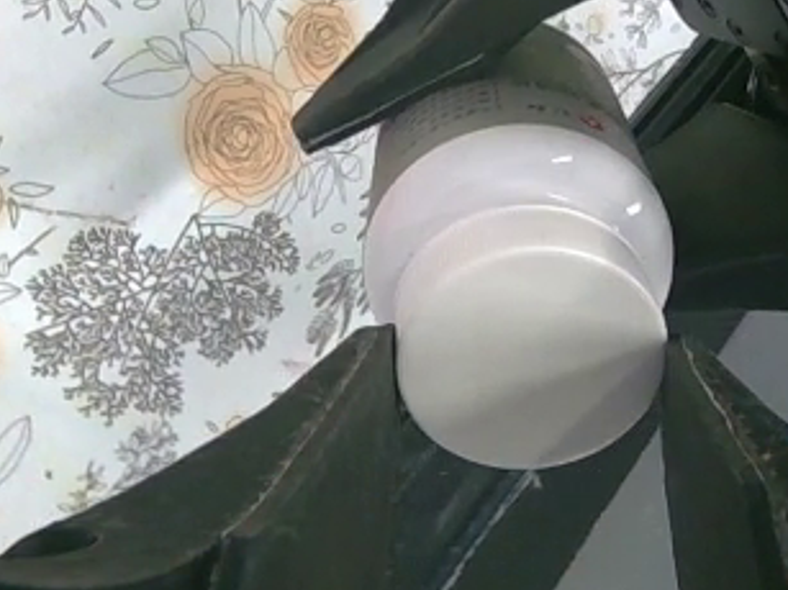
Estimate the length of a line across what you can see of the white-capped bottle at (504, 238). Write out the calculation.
Physical size ≈ 6.5 cm
Opposite edges: (441, 91), (597, 451)
Size in the image = √((597 - 441)² + (451 - 91)²) = 392 px
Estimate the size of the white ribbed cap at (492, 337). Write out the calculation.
Physical size ≈ 3.7 cm
Opposite edges: (396, 337), (666, 337)
Size in the image = 666 - 396 = 270 px
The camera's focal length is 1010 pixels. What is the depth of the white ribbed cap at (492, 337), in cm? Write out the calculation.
Distance = focal length × physical size / size in the image = 1010 × 3.7 / 270 = 13.8 cm
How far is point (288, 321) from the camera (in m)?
0.32
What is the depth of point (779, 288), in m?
0.18
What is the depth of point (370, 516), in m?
0.13
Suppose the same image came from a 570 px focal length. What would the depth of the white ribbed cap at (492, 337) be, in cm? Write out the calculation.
Distance = focal length × physical size / size in the image = 570 × 3.7 / 270 = 7.8 cm
